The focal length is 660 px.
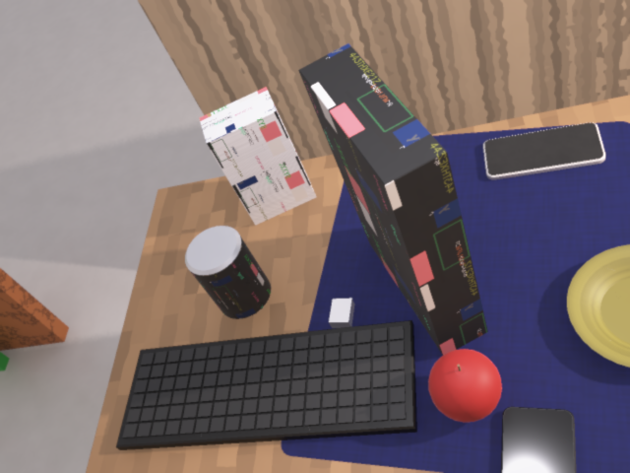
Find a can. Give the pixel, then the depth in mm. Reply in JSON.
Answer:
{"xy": [228, 272], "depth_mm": 787}

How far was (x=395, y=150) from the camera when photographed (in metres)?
0.548

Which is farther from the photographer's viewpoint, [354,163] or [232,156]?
[232,156]

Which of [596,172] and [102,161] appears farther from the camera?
[102,161]

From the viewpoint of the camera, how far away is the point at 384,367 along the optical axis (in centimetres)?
73.7

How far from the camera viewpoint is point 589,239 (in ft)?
2.540

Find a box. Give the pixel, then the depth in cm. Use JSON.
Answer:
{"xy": [257, 156], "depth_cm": 87.2}

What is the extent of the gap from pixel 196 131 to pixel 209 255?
1.667m

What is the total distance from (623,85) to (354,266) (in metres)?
0.720

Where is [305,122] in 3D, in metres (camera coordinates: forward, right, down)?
(1.340, -0.019, -0.229)

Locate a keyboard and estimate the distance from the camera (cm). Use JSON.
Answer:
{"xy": [274, 388], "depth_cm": 76.4}

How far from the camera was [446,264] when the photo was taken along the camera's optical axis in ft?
2.060

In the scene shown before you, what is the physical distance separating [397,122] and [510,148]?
373mm

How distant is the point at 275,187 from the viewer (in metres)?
0.919

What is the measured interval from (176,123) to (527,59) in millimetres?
1541

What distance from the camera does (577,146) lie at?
2.801 ft

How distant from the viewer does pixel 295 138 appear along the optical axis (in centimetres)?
137.5

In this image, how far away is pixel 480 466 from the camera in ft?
2.153

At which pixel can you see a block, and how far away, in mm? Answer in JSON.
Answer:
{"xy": [342, 312], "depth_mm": 802}

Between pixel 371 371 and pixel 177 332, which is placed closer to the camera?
pixel 371 371

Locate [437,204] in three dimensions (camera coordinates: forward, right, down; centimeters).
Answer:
(56.6, 10.4, -2.7)
